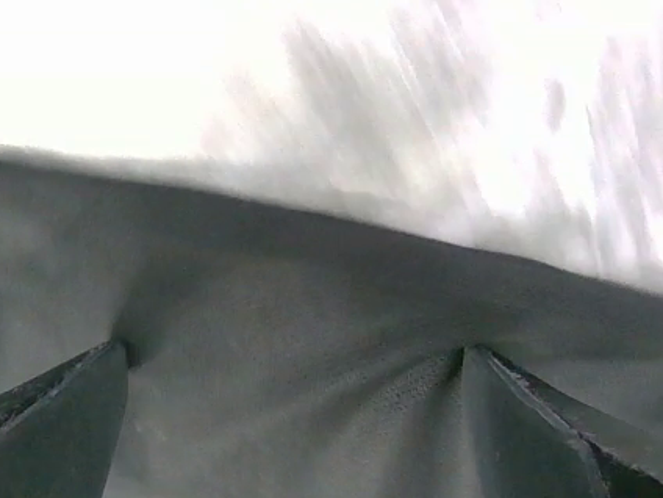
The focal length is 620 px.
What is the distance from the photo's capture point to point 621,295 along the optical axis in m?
0.140

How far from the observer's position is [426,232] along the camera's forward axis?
13.3 centimetres

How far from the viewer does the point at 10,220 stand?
0.128 meters

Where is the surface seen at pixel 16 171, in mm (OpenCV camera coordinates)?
(-64, -16, 124)

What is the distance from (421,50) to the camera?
11.4 centimetres

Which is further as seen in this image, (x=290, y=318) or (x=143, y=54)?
(x=290, y=318)

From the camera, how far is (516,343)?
5.73 inches

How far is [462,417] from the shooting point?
154mm

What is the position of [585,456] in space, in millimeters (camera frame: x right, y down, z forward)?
(34, 28, 81)

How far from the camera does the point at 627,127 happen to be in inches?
4.77

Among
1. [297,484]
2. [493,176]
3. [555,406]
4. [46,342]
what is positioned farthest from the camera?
[297,484]

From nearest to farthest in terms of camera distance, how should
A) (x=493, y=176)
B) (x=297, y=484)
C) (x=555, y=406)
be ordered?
(x=555, y=406) < (x=493, y=176) < (x=297, y=484)

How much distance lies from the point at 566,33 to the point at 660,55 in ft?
0.060

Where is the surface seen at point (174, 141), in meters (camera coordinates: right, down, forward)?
(-0.031, -0.021, 0.122)

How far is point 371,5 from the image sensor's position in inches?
4.32

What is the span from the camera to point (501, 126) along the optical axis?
4.75 inches

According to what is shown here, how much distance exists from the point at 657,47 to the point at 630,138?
0.017 metres

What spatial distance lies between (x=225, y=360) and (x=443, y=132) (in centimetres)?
7.4

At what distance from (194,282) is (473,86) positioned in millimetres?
73

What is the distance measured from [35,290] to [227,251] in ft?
0.151

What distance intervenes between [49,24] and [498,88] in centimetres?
8.3

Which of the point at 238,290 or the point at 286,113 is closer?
the point at 286,113

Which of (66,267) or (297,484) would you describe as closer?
(66,267)
